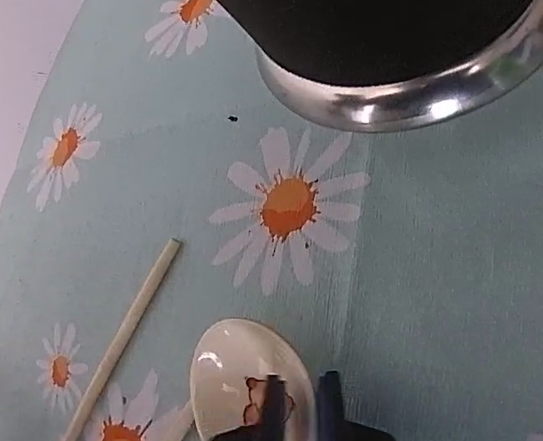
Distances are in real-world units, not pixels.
direct distance pixel (434, 166)–pixel (379, 29) ... 1.6 in
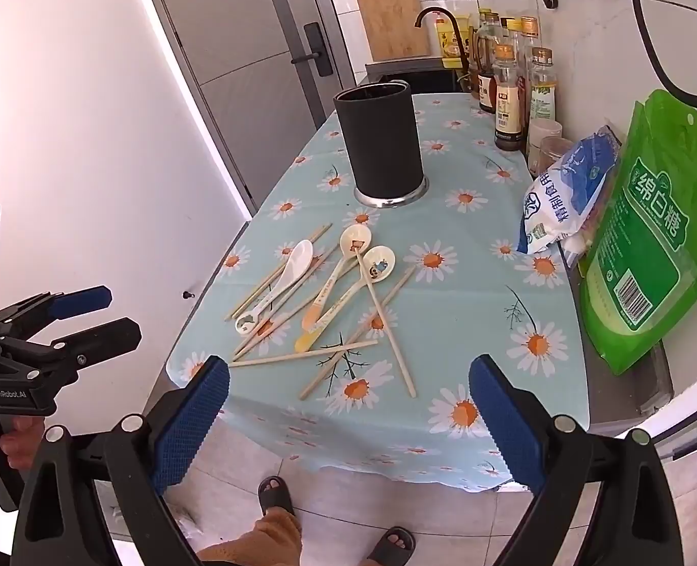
direct distance pixel (142, 346)–pixel (363, 96) ... 61.2 in
